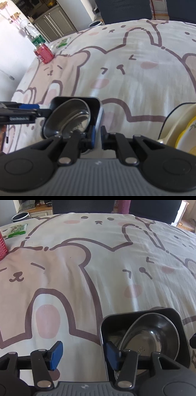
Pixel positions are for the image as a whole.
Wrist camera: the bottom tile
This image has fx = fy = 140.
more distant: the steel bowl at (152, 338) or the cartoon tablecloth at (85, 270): cartoon tablecloth
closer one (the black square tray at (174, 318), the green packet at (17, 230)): black square tray
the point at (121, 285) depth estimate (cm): 27.1
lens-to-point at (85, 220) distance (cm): 39.3
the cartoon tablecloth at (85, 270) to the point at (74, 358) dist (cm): 17.2
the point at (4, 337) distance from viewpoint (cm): 18.8
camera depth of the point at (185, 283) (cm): 30.6
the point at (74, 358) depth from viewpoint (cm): 19.1
